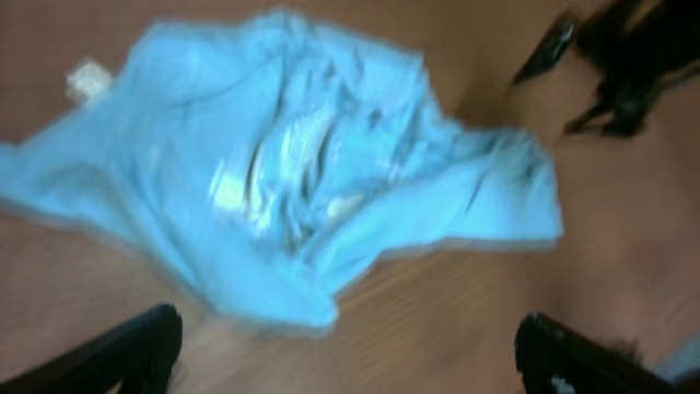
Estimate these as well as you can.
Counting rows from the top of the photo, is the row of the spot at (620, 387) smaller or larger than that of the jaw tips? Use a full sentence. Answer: The row number is larger for the spot at (620, 387).
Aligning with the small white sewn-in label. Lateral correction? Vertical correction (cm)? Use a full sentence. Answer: The sideways and vertical offset from the gripper's axis to the small white sewn-in label is 22.4 cm left and 3.2 cm up.
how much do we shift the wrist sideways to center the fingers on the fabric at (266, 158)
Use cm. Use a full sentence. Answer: The side offset from the fingertips to the fabric works out to 8.4 cm left.
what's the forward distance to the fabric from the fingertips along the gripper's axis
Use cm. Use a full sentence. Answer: Looking down the gripper's axis, the fingertips are behind the fabric by 26.5 cm.
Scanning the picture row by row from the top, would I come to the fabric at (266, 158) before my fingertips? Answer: Yes.
